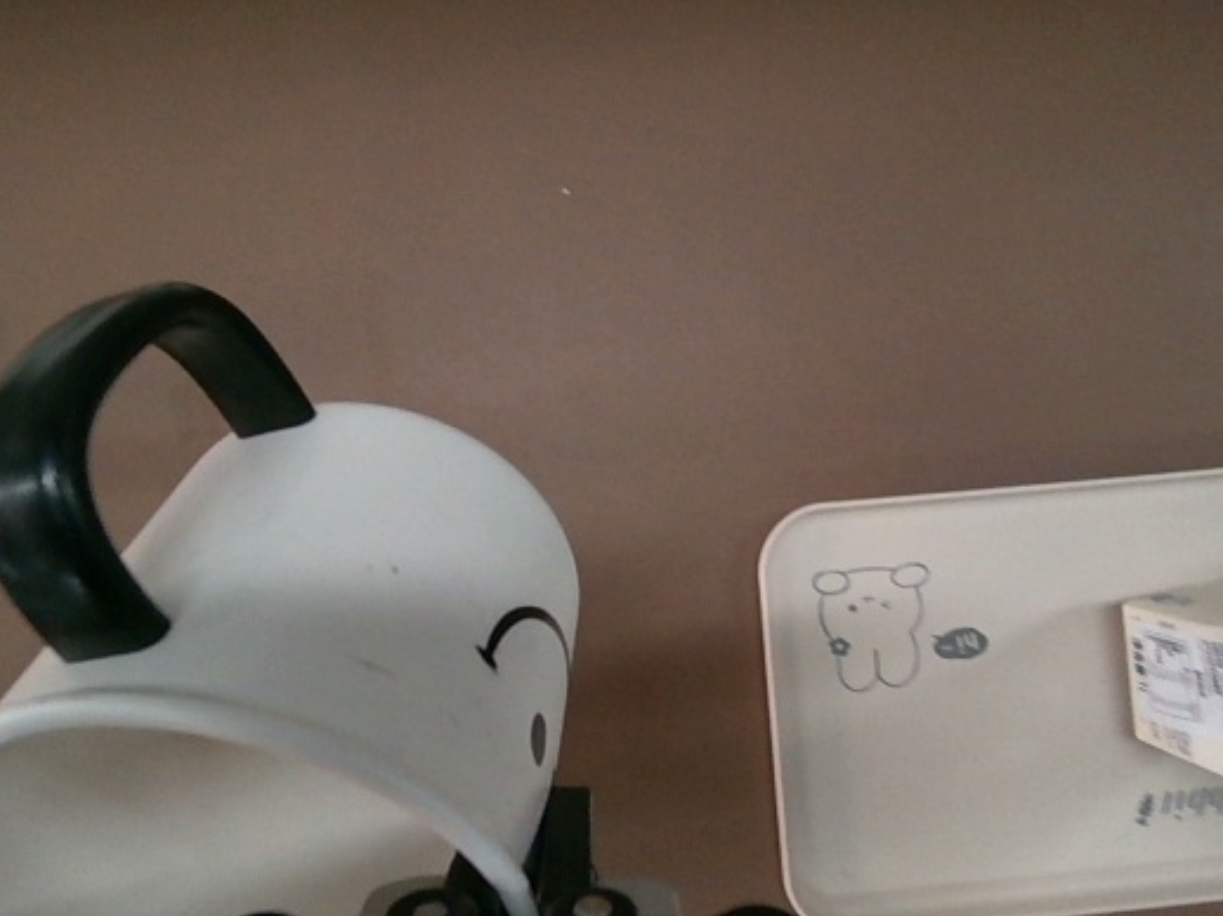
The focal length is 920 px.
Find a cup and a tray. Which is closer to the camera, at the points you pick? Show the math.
Cup: pixel (319, 714), depth ≈ 11.6 cm
Tray: pixel (966, 780), depth ≈ 46.5 cm
Depths: 11.6 < 46.5
Closer to the camera: cup
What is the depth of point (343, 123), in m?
0.461
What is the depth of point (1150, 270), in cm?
47.1
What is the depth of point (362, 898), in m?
0.181
